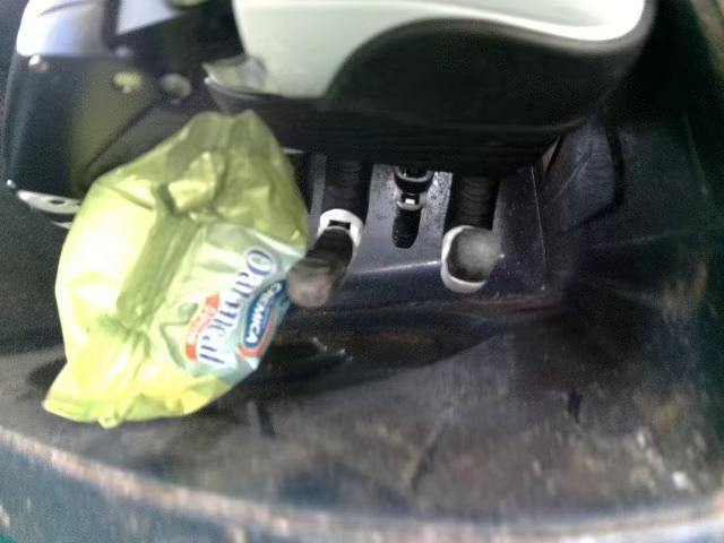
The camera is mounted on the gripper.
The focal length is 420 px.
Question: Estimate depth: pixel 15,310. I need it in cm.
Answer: 20.2 cm

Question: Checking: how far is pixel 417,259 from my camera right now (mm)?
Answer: 341 mm

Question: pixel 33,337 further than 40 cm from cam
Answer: Nope

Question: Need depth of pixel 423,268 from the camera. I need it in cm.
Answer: 33.5 cm

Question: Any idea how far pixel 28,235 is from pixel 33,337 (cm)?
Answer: 6.9 cm

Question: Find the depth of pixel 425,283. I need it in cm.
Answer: 32.9 cm

